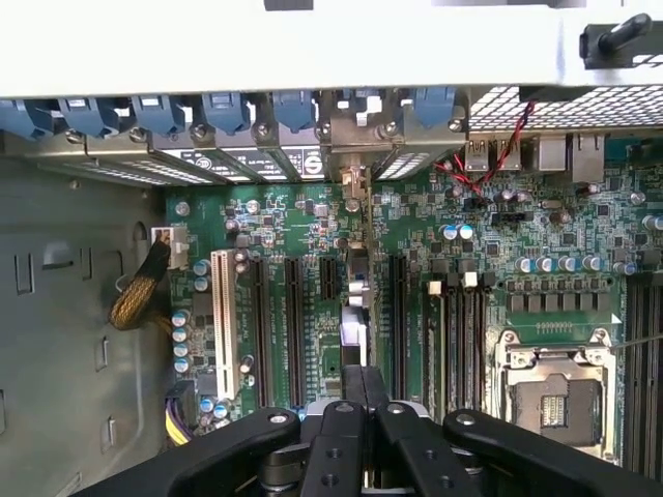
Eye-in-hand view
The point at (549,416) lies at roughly 24.7 centimetres from the camera.
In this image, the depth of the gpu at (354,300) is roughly 18.7 centimetres.
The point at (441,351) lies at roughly 24.5 centimetres from the camera.
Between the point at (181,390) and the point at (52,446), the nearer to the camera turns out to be the point at (52,446).
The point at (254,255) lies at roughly 23.9 centimetres from the camera.
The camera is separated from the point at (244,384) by 24.5 centimetres.
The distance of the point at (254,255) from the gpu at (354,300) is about 7.9 centimetres.
